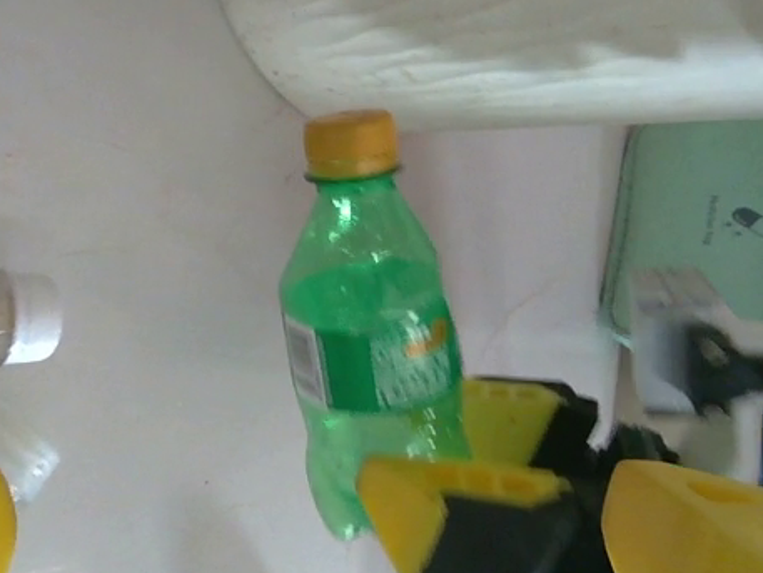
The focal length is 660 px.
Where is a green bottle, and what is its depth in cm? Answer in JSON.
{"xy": [374, 361], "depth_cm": 21.0}
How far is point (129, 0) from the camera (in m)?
0.280
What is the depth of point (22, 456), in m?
0.210
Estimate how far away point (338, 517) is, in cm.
25.7
